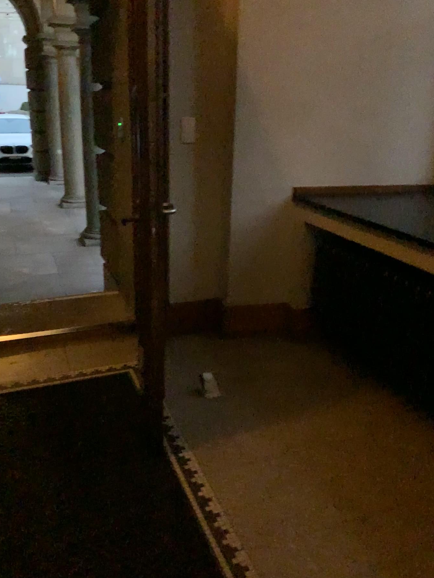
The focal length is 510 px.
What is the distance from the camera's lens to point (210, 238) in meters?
3.17

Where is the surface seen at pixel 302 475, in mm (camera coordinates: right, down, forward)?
(342, 750, 2077)

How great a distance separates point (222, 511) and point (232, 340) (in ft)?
4.67

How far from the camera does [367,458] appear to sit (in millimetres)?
2194

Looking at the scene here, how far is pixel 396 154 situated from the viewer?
10.2 feet

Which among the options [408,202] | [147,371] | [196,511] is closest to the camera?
[196,511]

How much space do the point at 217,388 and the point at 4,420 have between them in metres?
1.04

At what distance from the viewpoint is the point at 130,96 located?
5.59 feet

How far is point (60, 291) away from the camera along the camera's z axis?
4550 mm

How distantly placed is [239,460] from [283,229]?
1486 millimetres

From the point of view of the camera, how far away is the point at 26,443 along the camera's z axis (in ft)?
7.24

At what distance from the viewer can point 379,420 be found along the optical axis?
2459 mm

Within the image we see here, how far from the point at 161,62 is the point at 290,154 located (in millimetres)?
1409

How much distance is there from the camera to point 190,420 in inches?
94.8

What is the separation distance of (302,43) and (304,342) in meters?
1.73

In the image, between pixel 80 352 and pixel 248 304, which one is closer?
pixel 80 352

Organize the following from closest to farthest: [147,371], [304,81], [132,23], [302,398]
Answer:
[132,23], [147,371], [302,398], [304,81]

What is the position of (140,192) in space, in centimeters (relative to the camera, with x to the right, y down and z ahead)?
(-27, -34, 179)

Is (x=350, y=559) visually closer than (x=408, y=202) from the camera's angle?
Yes

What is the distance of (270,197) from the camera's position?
3.03m

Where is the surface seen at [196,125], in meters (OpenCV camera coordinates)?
(-0.12, -0.94, 2.90)

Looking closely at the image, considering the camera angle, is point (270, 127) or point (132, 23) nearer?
point (132, 23)

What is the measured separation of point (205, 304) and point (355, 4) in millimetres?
1925
